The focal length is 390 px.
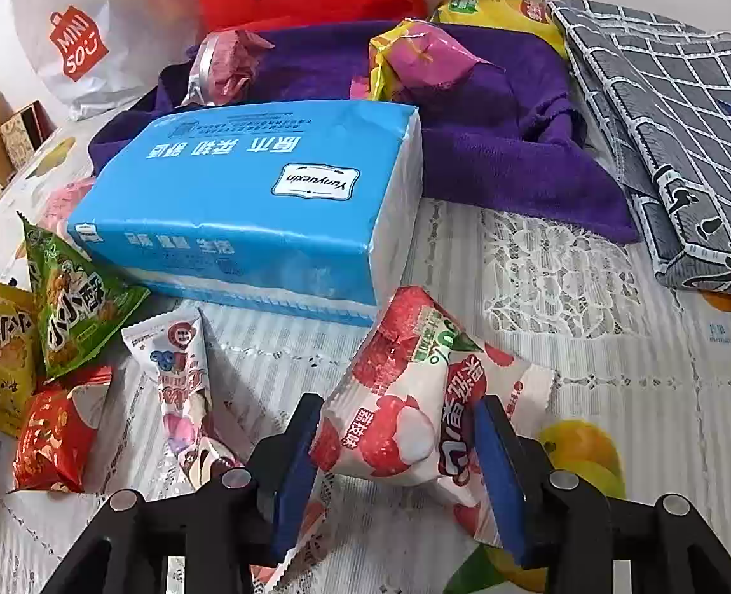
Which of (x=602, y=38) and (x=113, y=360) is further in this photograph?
(x=602, y=38)

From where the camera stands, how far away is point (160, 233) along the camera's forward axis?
13.1cm

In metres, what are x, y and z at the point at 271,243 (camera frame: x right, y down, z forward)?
(-0.029, -0.017, 0.120)

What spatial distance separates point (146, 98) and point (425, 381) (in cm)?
34.2

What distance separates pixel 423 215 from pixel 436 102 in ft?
0.294

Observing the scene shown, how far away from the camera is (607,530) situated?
53 mm

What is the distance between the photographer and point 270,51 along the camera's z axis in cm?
33.2

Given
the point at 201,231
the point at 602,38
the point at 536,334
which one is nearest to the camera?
the point at 201,231

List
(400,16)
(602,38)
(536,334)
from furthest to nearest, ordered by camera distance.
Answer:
1. (400,16)
2. (602,38)
3. (536,334)

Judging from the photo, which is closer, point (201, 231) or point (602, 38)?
point (201, 231)

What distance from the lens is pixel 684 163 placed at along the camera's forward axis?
0.473 feet

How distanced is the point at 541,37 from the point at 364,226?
1.039 feet

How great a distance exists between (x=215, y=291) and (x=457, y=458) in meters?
0.118

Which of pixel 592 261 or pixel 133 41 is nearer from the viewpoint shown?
pixel 592 261

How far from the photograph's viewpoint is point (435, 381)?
0.343ft

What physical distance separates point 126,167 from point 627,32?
414mm

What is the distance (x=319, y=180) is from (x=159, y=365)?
0.311 ft

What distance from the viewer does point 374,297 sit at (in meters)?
0.131

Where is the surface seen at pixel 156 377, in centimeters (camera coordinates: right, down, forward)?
(-8.6, 3.2, 14.1)

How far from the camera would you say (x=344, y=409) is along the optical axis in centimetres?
10.2

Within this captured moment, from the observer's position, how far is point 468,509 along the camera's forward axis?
106 millimetres

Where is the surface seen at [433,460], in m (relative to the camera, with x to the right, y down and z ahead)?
(0.018, 0.045, 0.099)

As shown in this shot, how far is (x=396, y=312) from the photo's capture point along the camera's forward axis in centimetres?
11.7
